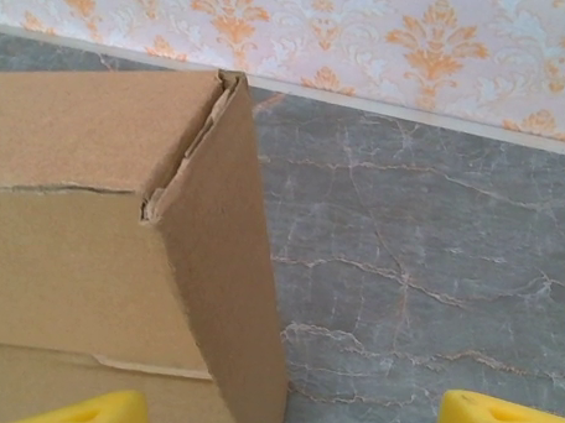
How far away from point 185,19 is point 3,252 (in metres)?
0.295

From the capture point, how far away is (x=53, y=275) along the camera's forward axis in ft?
0.359

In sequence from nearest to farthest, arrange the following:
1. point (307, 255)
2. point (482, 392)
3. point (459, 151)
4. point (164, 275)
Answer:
point (164, 275), point (482, 392), point (307, 255), point (459, 151)

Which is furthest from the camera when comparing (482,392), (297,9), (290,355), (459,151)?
(297,9)

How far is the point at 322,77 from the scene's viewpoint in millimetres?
347

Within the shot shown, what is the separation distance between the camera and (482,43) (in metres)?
0.276

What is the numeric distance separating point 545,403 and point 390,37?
0.715 ft

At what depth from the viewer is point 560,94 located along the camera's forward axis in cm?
27.9

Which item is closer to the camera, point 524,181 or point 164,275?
point 164,275

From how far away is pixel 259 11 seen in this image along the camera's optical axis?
1.070 ft

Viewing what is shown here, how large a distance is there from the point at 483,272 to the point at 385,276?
4.9cm

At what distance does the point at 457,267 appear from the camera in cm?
24.7

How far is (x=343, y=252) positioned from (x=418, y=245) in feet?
0.131

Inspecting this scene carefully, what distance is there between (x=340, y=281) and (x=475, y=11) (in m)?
0.163

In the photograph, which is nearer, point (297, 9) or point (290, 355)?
point (290, 355)

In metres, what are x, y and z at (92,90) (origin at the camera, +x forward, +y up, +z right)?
(0.124, 0.030, -0.048)

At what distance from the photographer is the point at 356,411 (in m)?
0.216

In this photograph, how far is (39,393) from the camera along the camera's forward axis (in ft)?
0.497

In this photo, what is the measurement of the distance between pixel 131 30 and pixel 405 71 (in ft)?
0.735

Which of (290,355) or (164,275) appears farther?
(290,355)

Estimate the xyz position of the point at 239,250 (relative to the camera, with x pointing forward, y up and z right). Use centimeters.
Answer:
(13.6, -1.1, -1.2)

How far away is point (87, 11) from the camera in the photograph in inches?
15.80

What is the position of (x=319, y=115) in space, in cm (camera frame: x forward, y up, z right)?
(32.0, 6.3, 2.4)
